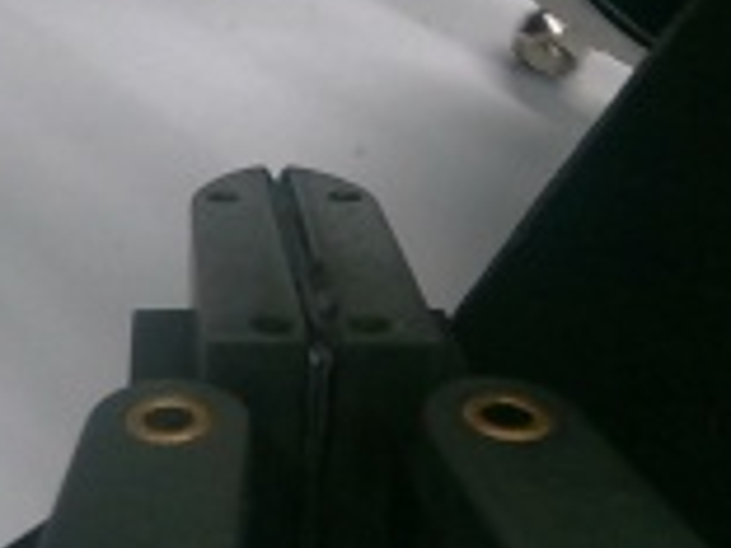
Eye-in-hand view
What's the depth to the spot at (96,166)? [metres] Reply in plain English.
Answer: 0.152 metres or so.
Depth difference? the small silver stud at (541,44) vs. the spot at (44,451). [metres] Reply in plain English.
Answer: Around 0.053 metres deeper.
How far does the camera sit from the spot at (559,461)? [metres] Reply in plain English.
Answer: Somewhere near 0.066 metres.
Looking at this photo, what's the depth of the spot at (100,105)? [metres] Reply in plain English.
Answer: That's 0.159 metres.
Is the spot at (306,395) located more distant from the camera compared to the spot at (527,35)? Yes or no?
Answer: no
